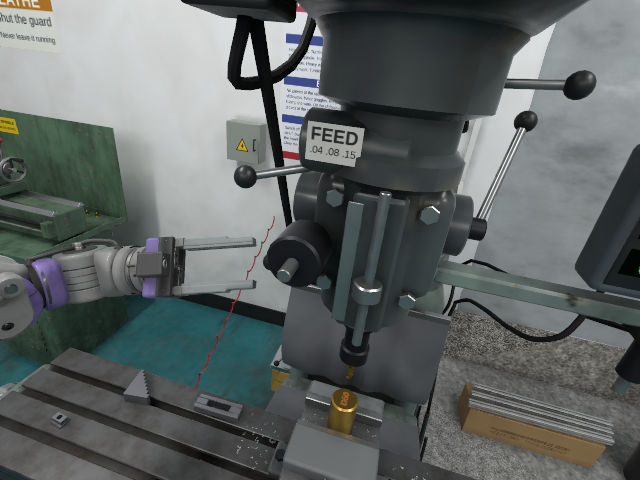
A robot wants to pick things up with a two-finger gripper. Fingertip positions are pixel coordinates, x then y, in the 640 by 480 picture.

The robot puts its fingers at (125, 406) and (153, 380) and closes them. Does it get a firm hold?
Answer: Yes

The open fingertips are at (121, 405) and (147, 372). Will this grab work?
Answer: Yes

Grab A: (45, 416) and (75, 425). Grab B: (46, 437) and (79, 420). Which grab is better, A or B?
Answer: A

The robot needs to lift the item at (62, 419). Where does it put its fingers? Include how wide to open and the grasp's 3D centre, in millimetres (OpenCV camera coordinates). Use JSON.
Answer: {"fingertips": [[44, 429], [76, 412]], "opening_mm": 52, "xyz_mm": [-507, 354, 653]}

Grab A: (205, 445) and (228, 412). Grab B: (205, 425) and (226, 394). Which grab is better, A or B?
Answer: B

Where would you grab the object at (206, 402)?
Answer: [[211, 422], [224, 397]]

